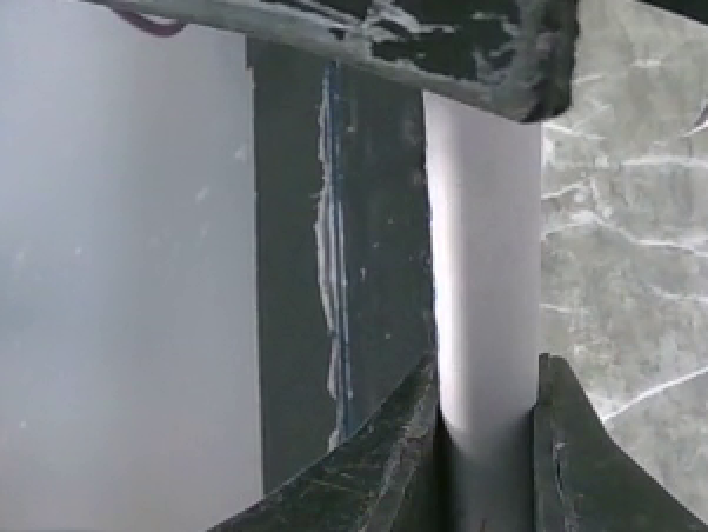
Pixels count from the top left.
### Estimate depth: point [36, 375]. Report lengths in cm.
Close to 61.1 cm.

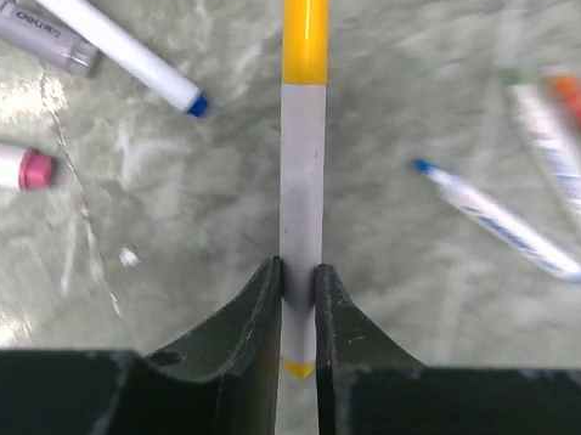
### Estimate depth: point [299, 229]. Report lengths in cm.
Close to 14.1 cm.

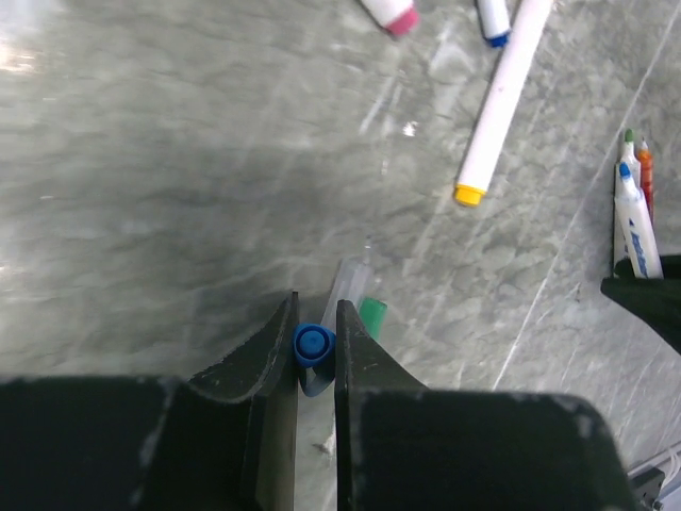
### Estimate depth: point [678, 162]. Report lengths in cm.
Close to 30.7 cm.

